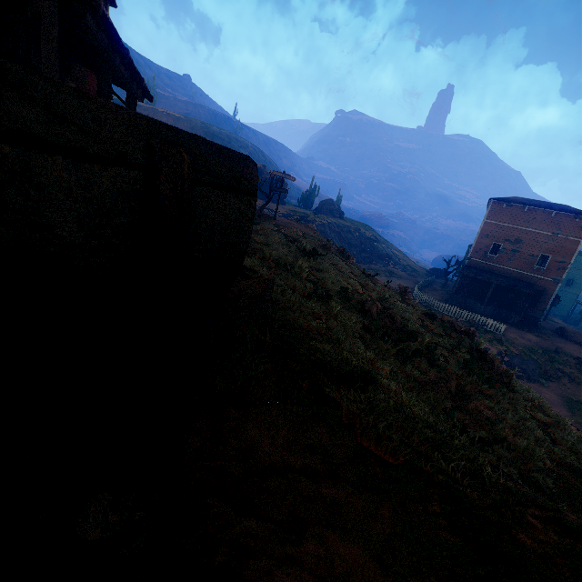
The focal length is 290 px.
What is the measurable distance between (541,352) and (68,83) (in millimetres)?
33960

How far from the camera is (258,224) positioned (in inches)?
608

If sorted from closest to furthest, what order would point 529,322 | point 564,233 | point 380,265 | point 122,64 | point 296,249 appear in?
point 122,64 → point 296,249 → point 564,233 → point 529,322 → point 380,265

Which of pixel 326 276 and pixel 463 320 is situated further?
pixel 463 320

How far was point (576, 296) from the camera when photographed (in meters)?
48.2

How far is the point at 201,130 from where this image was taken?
6019 cm

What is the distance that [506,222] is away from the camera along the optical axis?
94.8ft

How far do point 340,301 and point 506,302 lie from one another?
30626 mm

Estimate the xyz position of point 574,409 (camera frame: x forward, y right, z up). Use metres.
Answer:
(19.41, 18.89, -7.91)

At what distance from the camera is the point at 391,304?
415 inches

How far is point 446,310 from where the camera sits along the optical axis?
2791 cm

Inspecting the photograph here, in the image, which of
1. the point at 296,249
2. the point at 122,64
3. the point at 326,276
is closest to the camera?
the point at 122,64

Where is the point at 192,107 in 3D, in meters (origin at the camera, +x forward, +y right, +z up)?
(76.44, -25.92, 48.13)

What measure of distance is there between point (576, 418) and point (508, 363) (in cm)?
478

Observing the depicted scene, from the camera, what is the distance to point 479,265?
3058 centimetres

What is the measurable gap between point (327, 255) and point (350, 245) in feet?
108

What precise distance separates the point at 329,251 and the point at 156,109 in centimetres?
6280

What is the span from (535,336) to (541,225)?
1043 cm

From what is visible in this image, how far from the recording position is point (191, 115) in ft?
249

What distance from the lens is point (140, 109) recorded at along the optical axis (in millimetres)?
56812

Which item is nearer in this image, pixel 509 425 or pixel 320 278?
pixel 509 425

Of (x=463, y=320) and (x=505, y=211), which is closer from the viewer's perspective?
(x=463, y=320)

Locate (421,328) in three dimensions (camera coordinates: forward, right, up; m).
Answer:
(9.17, 4.11, -1.19)
